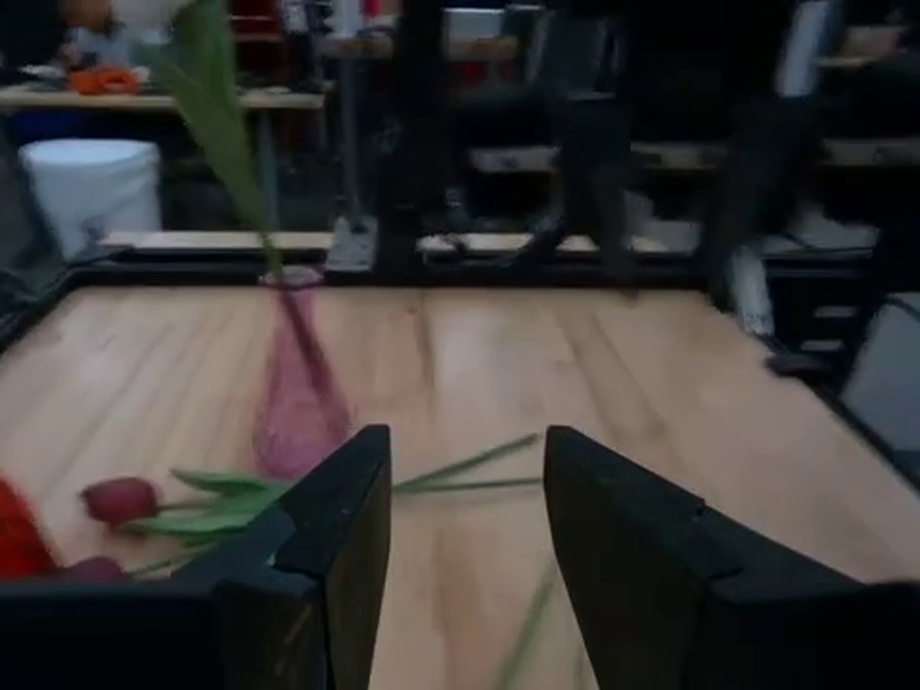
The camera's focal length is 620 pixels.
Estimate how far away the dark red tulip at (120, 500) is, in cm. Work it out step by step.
Actual span ≈ 4.0 cm
Endpoints: (87, 510), (155, 490)
Span in pixels = √((155 − 87)² + (510 − 490)²) = 71 px
Distance = focal length × actual span ÷ span in pixels = 620 × 4.0 ÷ 71 = 34.9 cm
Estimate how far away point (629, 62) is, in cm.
24.7
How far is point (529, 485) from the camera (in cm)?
42.9
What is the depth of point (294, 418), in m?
0.394
